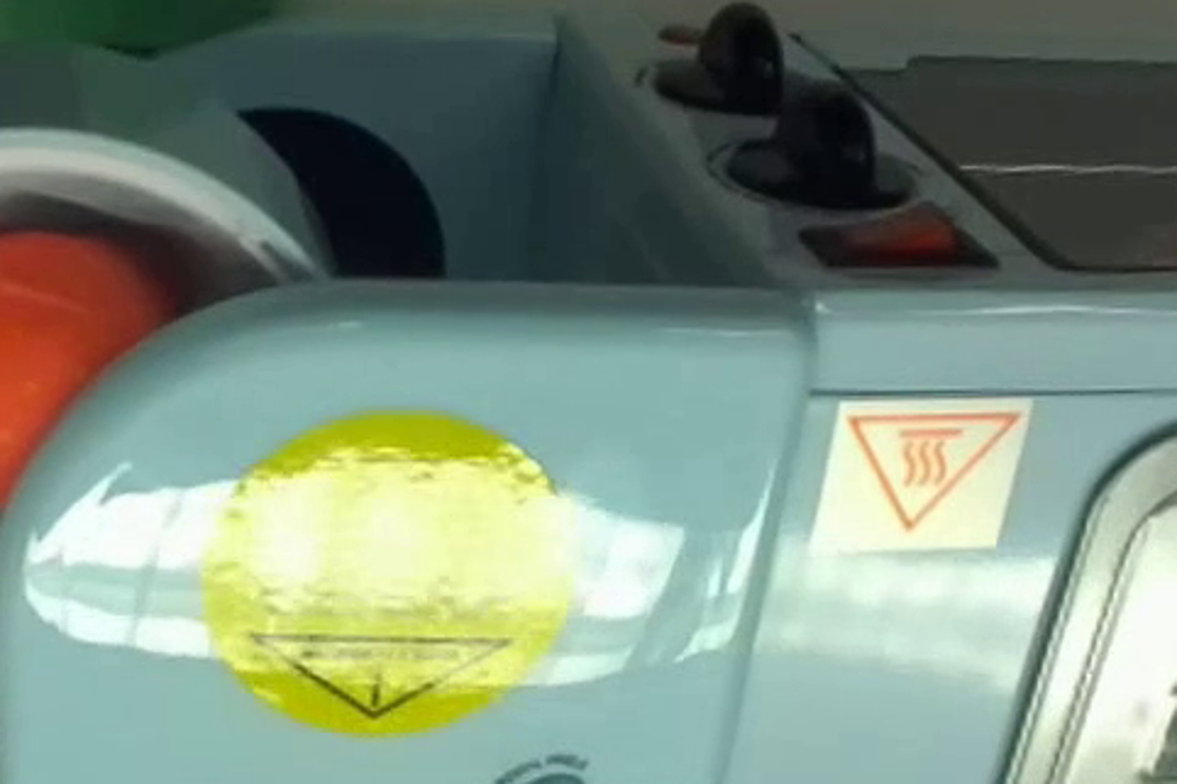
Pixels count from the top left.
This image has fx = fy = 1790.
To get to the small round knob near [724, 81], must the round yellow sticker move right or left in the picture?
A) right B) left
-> A) right
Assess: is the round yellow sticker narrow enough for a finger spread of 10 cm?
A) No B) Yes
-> B) Yes
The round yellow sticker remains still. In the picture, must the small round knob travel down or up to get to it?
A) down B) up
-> A) down
